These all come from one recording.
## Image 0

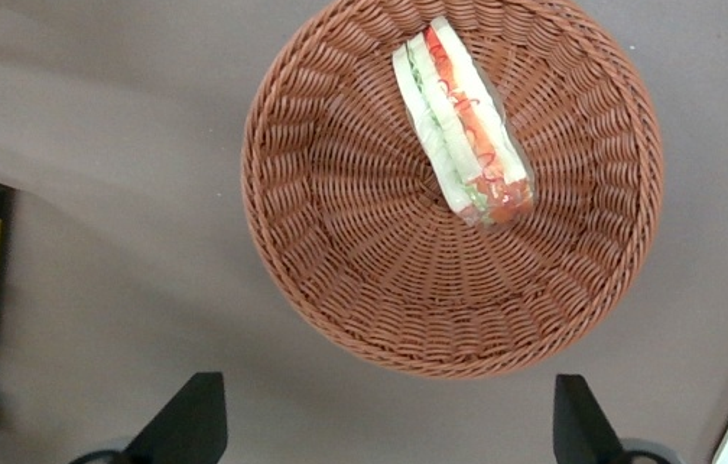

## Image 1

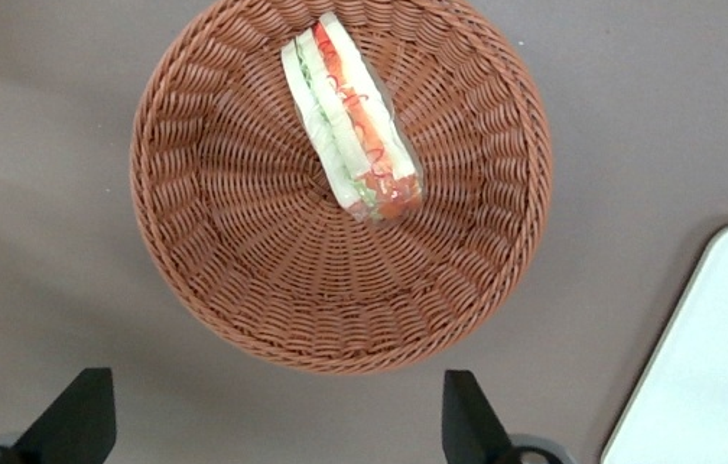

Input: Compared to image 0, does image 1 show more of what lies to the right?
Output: yes
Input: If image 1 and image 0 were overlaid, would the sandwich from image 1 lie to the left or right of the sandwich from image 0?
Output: left
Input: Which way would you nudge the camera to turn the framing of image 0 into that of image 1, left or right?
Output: right
